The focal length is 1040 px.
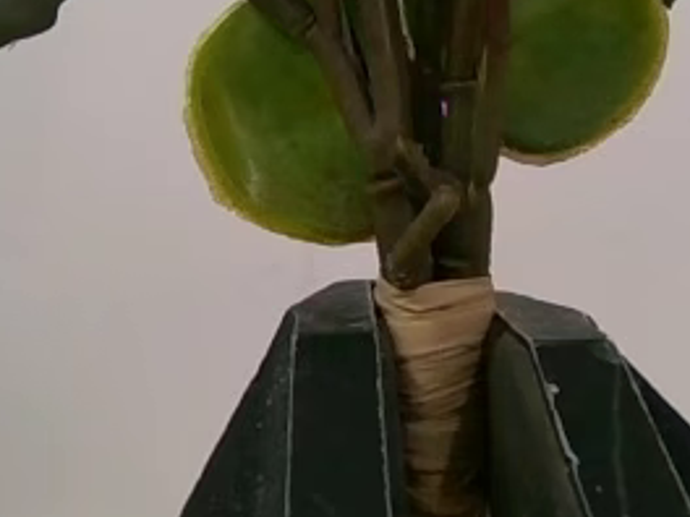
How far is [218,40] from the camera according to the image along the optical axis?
101 mm

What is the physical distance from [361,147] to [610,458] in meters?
0.038

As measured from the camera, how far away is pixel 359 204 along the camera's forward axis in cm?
9.9

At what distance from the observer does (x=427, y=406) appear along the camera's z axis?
0.297 feet

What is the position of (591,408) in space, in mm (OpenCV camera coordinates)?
(18, 11, 74)

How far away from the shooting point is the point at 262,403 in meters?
0.078

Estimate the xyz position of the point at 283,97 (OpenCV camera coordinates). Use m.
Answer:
(-0.006, -0.015, 0.098)

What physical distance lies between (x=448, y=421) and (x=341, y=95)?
31mm

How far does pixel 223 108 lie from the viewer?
0.100 m

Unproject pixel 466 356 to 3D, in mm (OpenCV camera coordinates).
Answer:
(11, 9, 91)

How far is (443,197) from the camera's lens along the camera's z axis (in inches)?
3.65

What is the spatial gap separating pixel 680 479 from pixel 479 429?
0.080 feet

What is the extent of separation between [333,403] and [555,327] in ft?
0.077

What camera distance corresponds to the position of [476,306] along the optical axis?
0.306 ft

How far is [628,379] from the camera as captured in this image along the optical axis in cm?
7.8

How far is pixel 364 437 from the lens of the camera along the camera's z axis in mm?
71
